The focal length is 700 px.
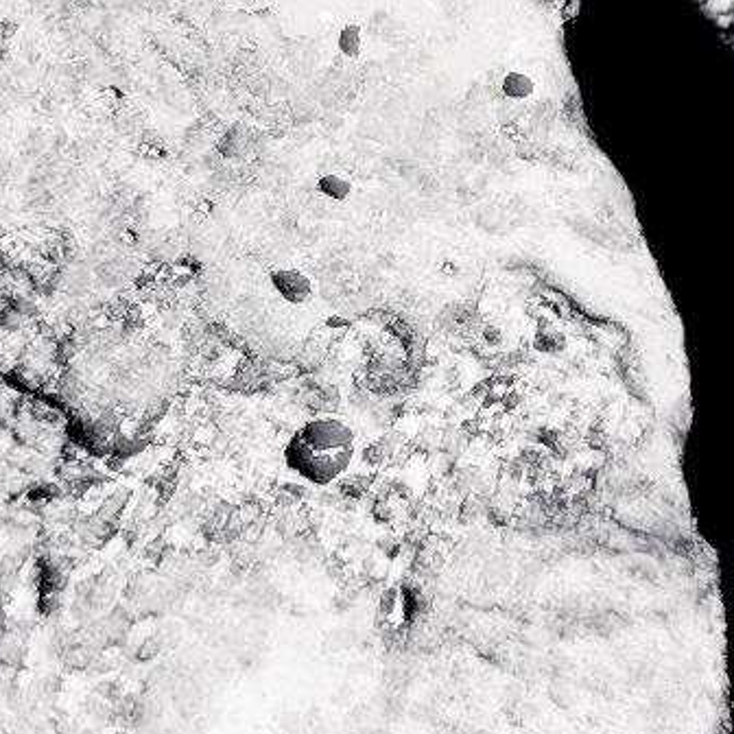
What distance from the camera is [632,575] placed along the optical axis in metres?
1.04

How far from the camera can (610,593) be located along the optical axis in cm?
103

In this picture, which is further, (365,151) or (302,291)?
(365,151)

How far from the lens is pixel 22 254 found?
140cm

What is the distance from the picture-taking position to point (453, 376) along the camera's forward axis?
4.11 feet

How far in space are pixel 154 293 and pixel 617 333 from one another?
905mm

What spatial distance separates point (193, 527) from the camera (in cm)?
121

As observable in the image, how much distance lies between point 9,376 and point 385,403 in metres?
0.66

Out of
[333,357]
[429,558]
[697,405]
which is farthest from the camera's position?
[697,405]

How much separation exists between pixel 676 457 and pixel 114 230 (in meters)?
1.17

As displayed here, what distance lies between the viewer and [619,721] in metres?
0.92

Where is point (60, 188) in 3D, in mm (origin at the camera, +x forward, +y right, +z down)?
(1469, -613, -371)

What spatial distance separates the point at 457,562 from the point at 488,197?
799mm

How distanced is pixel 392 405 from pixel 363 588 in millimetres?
305

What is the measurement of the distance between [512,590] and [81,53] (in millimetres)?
1415

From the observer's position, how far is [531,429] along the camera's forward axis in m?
1.18

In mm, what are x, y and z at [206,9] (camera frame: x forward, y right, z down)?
(1642, -385, -869)

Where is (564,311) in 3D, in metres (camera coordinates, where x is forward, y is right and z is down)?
(1.32, 0.39, -0.11)

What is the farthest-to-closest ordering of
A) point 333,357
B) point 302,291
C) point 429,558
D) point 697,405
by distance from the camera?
point 697,405, point 302,291, point 333,357, point 429,558

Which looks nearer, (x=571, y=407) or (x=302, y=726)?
(x=302, y=726)

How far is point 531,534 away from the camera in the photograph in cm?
111

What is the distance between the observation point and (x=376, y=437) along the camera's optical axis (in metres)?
1.22

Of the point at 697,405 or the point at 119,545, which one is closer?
the point at 119,545
